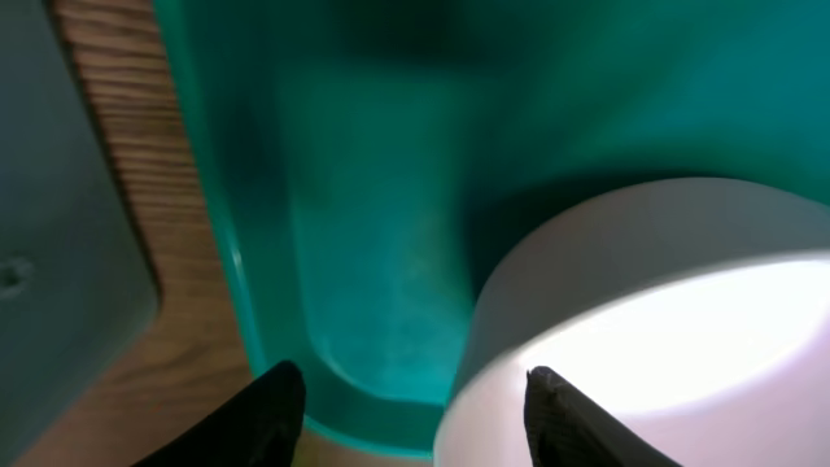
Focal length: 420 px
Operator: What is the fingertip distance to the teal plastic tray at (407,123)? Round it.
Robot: The gap is 6 cm.
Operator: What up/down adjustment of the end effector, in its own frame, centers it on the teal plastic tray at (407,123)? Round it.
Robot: Shift 5 cm up.
